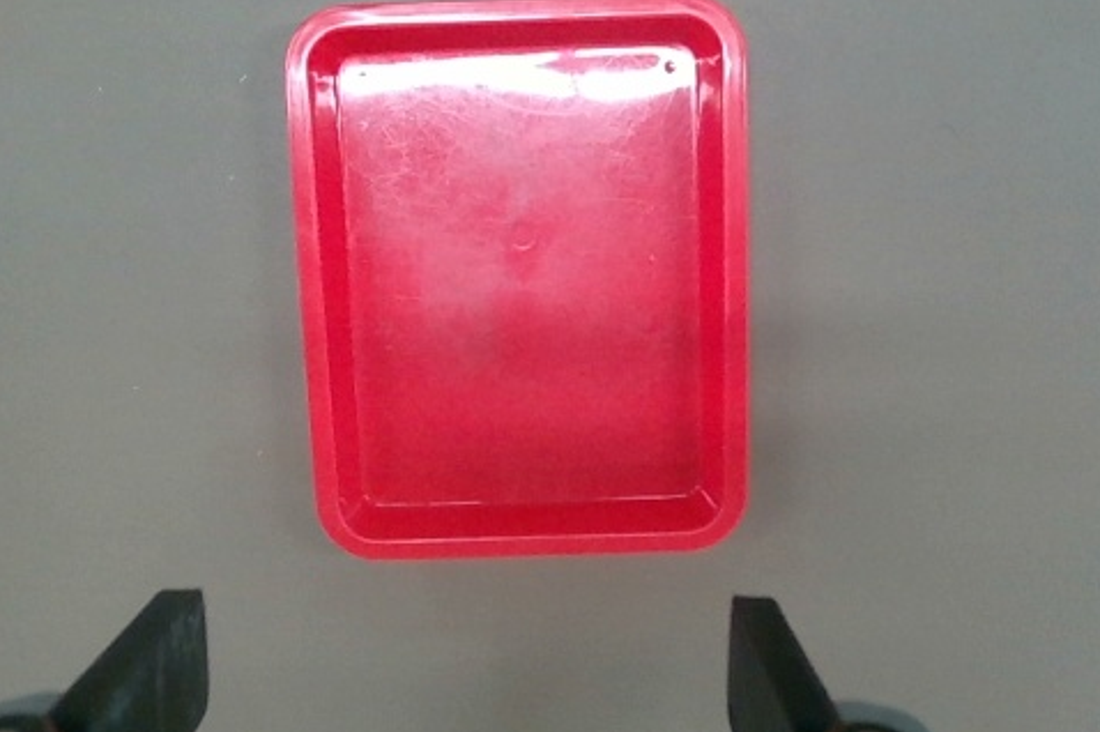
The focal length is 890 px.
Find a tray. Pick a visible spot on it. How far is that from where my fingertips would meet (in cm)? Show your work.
Where the fingertips would meet: pixel (476, 615), depth ≈ 16.4 cm
Tray: pixel (521, 171), depth ≈ 54.4 cm
Ahead = object depth − fingertip depth = 54.4 − 16.4 = 38.0 cm
Right of the fingertips ≈ 0.2 cm
Down from the fingertips ≈ -13.3 cm
Straight-line distance = √(ahead² + right² + down²) = √(38.0² + 0.2² + (-13.3)²) = 40.3 cm
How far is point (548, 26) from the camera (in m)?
0.512
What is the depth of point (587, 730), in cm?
59.7
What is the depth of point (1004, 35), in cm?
52.9
